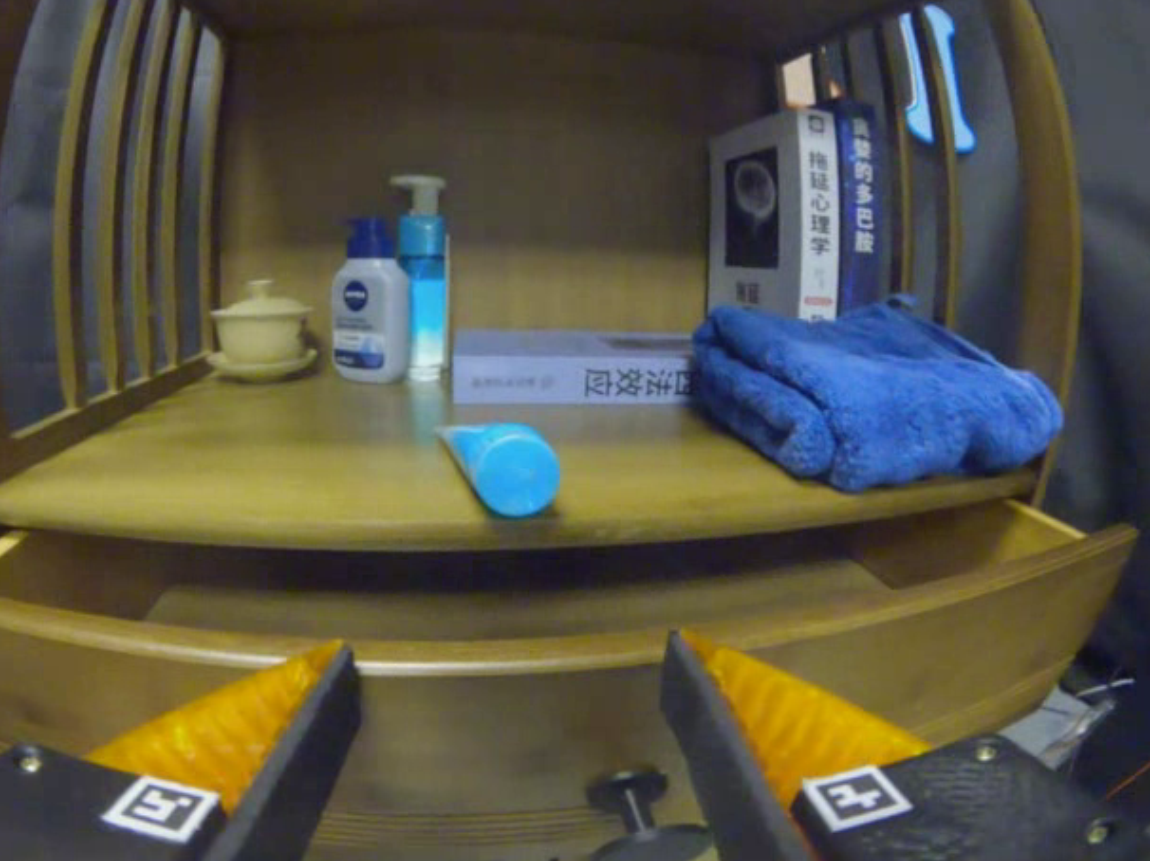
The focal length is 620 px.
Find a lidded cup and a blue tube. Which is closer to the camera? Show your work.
Lidded cup: pixel (262, 327), depth ≈ 43.4 cm
Blue tube: pixel (501, 465), depth ≈ 21.0 cm
Compare the depths: 21.0 < 43.4
Closer: blue tube
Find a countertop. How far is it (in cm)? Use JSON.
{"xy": [310, 478], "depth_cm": 25.4}
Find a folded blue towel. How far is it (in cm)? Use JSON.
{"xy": [871, 393], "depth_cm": 23.7}
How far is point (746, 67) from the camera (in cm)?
49.9
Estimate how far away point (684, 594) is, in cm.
35.9
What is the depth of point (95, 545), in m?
0.257
